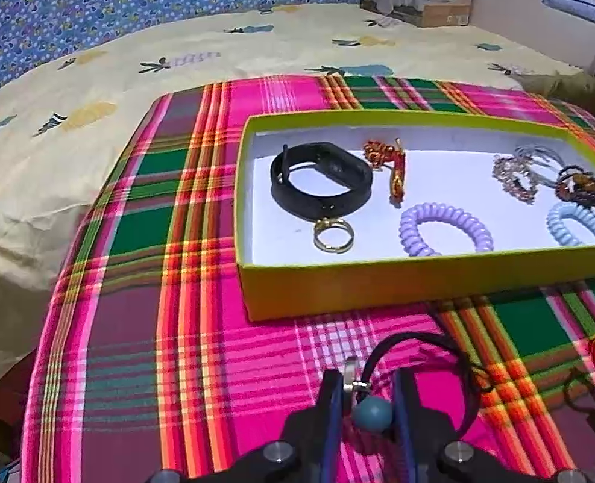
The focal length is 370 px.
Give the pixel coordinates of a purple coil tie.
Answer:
[445,229]

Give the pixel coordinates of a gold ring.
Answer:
(333, 235)

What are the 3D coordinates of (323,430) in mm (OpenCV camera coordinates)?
(5, 48, 85)

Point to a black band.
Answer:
(319, 177)

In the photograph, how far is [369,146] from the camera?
260 millimetres

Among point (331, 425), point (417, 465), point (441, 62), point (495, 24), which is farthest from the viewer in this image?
point (495, 24)

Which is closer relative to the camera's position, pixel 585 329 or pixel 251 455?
pixel 251 455

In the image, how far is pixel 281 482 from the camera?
6.9 cm

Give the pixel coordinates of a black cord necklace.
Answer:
(455, 353)

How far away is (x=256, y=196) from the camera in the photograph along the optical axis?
0.23m

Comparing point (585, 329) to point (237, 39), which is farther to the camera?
point (237, 39)

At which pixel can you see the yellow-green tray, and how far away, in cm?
[431, 279], 15.1 cm

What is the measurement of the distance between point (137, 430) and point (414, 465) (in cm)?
10.8

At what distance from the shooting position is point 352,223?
8.06 inches

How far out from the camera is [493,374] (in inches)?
5.31

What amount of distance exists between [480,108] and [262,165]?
26.5 cm

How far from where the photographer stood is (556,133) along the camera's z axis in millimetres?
263

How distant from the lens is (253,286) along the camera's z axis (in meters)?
0.14

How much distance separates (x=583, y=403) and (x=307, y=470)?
13.5 centimetres

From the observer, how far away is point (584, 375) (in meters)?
0.13

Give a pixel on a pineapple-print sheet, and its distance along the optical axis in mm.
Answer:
(69, 111), 607 mm

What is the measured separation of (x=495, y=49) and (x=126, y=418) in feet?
4.57

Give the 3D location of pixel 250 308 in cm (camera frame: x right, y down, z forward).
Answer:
(-2.0, 2.7, 15.4)
